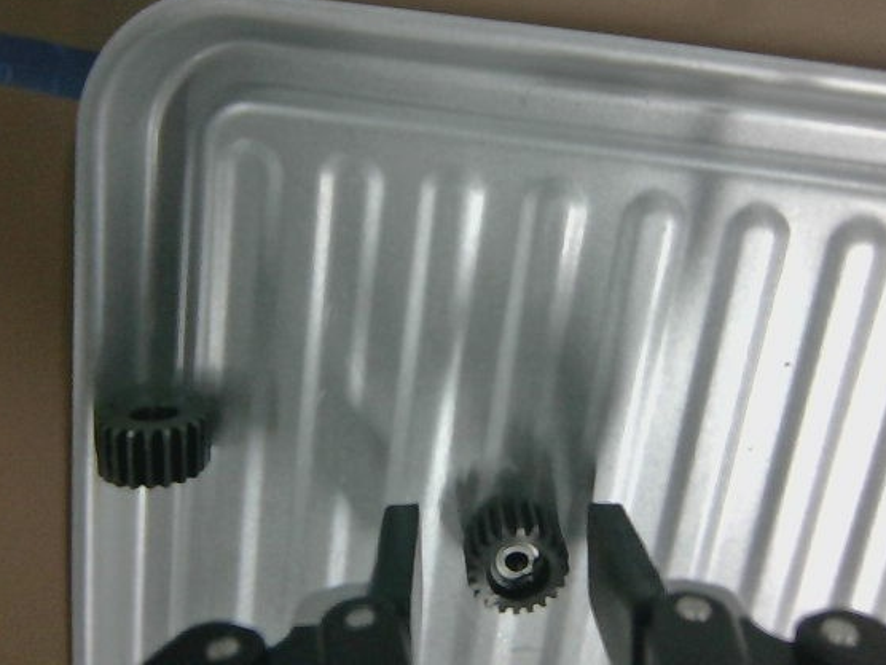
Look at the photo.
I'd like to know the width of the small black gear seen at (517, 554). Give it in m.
0.022 m
